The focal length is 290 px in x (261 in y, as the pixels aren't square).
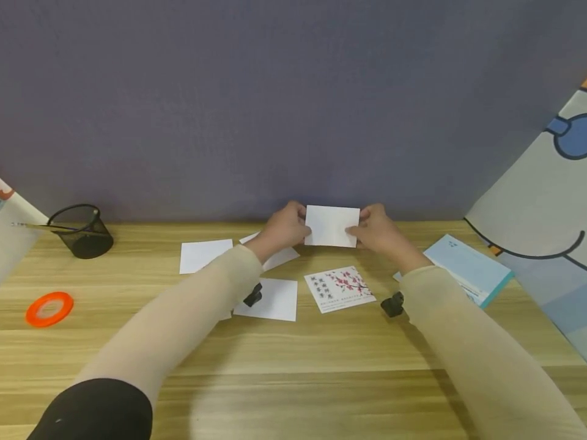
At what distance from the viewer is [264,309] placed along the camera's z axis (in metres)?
0.50

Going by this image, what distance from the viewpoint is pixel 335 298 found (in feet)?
1.77

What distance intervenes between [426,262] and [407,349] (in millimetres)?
162

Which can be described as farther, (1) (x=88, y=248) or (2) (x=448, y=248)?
(2) (x=448, y=248)

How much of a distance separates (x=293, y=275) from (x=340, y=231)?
13.7 centimetres

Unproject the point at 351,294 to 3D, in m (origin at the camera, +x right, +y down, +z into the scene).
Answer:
(0.108, 0.156, 0.552)

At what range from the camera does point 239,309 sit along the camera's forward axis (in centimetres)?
49.7

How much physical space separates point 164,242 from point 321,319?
1.216ft

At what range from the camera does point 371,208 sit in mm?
588

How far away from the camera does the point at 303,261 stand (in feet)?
1.98

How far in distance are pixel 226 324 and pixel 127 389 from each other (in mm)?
218

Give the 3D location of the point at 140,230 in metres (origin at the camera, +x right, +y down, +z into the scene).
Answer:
(-0.349, 0.027, 0.622)

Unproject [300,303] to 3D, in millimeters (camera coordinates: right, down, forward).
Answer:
(12, 170, 523)

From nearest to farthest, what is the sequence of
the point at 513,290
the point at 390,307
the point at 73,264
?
the point at 390,307 → the point at 73,264 → the point at 513,290

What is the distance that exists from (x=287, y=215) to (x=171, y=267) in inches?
10.62

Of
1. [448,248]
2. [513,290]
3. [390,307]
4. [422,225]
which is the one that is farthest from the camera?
[422,225]

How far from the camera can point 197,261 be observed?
570mm

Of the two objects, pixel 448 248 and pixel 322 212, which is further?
pixel 448 248

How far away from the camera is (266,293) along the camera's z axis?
1.749 feet

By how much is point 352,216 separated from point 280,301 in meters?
0.24

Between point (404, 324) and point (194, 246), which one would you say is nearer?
point (404, 324)

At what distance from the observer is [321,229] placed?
0.59 m

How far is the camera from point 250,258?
0.41m
